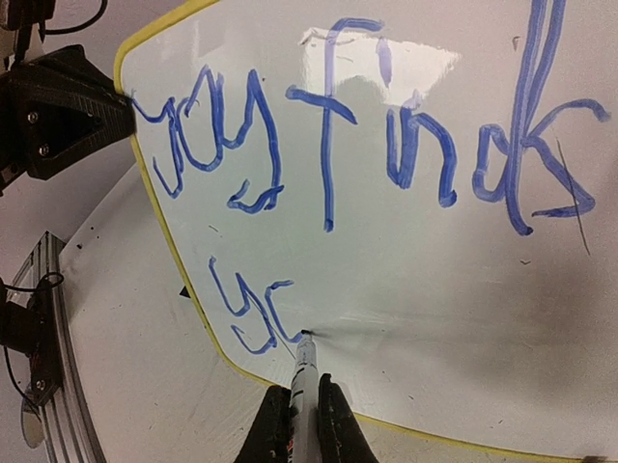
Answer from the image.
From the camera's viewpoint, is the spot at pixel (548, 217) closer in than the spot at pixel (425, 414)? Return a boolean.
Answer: true
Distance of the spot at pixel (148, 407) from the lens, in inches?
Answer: ~10 in
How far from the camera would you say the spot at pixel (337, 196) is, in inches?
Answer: ~4 in
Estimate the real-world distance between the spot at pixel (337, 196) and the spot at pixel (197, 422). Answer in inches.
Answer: ~9 in
